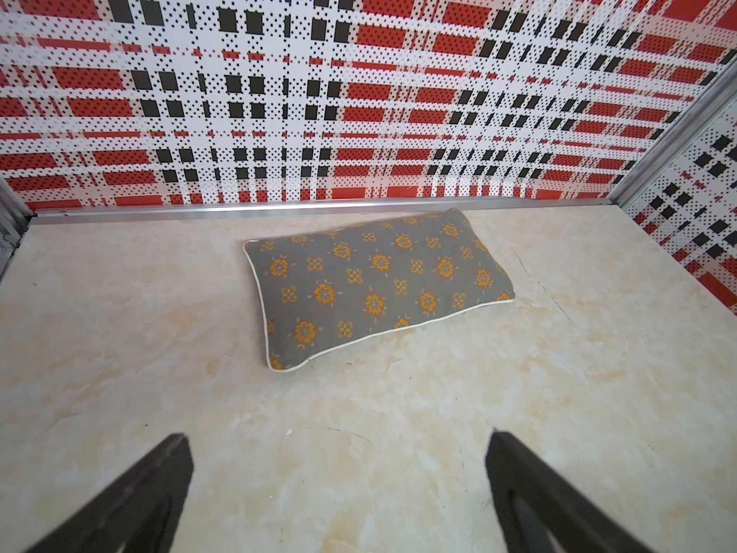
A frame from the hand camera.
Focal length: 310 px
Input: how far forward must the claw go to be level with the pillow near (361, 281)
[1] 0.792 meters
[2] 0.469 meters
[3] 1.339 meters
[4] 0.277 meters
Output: 4
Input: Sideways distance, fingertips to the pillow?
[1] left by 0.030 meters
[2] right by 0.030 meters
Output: 2
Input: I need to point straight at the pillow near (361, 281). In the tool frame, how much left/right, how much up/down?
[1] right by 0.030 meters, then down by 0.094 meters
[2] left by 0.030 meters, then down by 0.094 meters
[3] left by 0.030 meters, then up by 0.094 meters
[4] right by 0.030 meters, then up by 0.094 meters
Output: 1
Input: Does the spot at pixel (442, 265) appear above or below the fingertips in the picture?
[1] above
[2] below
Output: 1
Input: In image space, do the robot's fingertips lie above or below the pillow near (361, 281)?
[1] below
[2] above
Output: 1
